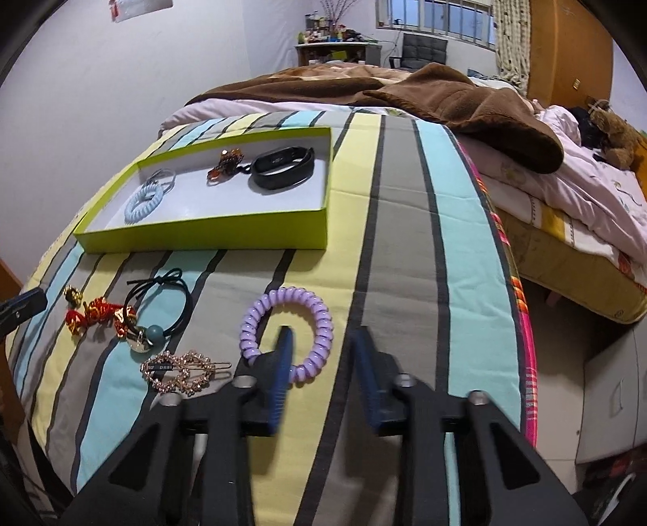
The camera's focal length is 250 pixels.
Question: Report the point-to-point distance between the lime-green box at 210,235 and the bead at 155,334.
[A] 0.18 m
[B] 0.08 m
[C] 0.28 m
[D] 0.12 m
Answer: [B]

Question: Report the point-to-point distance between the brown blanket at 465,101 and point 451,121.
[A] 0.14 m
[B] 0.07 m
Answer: [B]

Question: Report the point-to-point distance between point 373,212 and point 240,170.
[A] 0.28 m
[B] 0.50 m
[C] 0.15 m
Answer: [C]

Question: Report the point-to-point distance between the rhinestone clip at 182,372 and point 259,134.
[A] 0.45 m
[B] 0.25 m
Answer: [B]

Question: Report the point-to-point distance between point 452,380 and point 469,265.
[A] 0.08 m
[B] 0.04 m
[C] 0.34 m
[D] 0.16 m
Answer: [A]

